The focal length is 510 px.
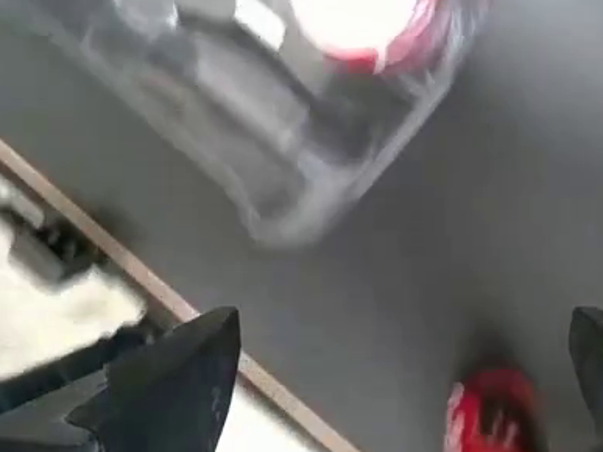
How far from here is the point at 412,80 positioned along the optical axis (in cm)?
32.8

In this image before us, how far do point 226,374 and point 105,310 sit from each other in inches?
15.36

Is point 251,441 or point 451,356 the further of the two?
point 251,441

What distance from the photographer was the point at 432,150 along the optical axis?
335mm

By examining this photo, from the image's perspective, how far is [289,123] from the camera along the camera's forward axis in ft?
1.188

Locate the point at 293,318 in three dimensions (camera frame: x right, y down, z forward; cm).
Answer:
(-0.5, 7.3, 40.0)

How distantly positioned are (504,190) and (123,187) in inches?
11.40

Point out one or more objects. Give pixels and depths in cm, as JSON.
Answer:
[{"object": "loose red can", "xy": [491, 438], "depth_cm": 27.7}]

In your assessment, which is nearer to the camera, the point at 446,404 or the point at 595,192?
the point at 595,192

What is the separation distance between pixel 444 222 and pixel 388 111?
0.278ft

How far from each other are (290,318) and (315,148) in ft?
0.444

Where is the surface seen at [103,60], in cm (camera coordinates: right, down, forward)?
(-14.5, -12.3, 39.5)

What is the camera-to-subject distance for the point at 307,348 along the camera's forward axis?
1.320ft

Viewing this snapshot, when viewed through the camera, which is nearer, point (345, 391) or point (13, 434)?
point (13, 434)

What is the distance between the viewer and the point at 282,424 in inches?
16.78

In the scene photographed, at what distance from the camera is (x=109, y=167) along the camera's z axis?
1.368 feet

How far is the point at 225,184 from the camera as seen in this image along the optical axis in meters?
0.389

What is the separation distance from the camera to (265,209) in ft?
1.260
